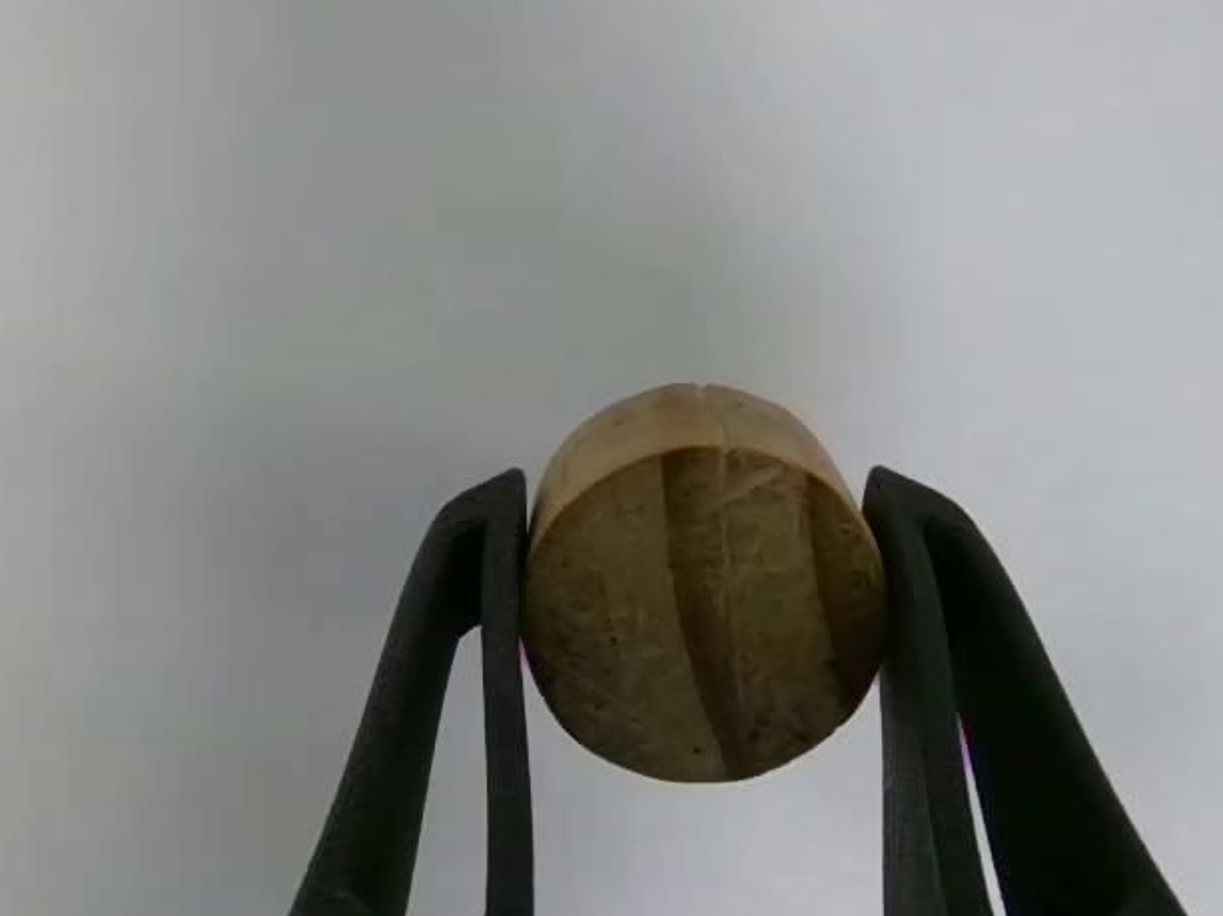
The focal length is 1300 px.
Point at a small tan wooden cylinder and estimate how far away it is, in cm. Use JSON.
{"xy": [709, 601], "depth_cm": 11.4}
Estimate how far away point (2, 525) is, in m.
0.232
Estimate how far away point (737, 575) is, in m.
0.113
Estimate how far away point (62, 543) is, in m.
0.232
